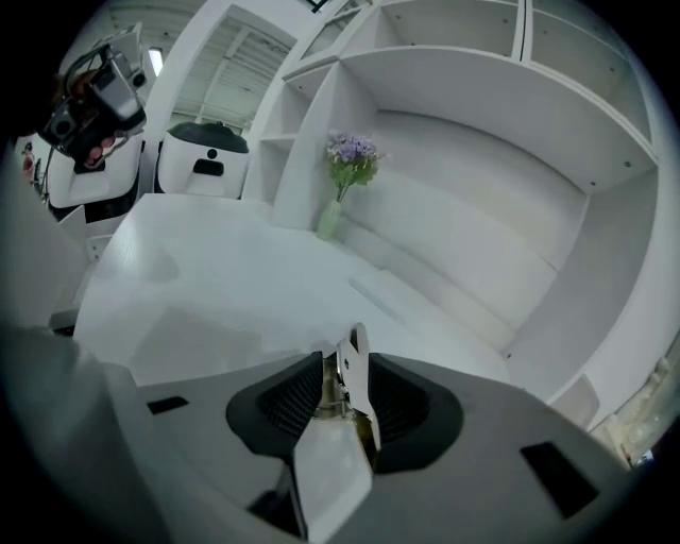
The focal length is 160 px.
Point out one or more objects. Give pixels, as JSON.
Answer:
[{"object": "clip", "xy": [360, 372]}]

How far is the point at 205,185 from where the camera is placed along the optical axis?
666 mm

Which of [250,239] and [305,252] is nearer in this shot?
[250,239]

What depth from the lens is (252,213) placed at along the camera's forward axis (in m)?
0.471

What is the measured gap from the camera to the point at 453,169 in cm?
33.8

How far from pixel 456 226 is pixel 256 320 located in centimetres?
48.5

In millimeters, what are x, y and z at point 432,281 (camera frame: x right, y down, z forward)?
(261, 15, 417)

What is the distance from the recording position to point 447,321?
36.0 cm

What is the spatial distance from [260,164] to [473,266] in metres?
0.803

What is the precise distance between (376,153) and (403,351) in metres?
0.405

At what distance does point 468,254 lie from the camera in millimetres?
355

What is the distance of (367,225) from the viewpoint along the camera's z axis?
1.690ft

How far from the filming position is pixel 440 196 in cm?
37.4

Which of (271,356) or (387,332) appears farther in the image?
(387,332)

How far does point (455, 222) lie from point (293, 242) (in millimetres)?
434

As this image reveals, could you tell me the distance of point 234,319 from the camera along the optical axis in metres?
0.155

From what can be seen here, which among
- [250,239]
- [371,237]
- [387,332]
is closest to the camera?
[387,332]

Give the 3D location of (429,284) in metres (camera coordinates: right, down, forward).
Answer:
(0.253, 0.024, 0.422)
